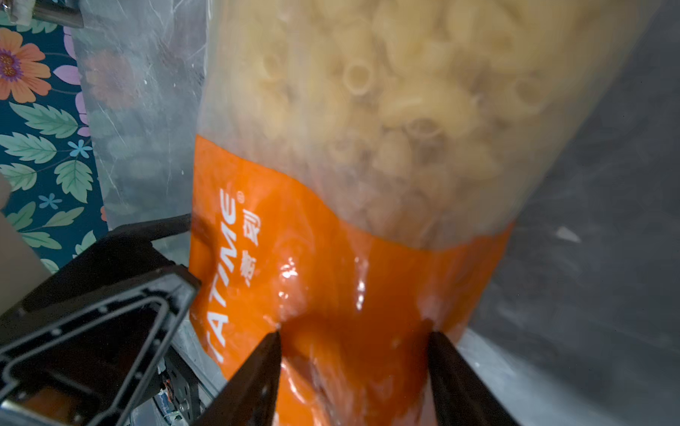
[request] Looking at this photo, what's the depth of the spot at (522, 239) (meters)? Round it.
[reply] 0.09 meters
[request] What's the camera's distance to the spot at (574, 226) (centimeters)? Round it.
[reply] 8 centimeters
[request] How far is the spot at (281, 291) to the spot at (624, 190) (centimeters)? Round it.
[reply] 11 centimeters
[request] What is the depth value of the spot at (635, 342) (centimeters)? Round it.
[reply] 7 centimeters
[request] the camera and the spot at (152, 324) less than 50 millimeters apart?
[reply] Nope
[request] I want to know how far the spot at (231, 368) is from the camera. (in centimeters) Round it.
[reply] 13 centimeters
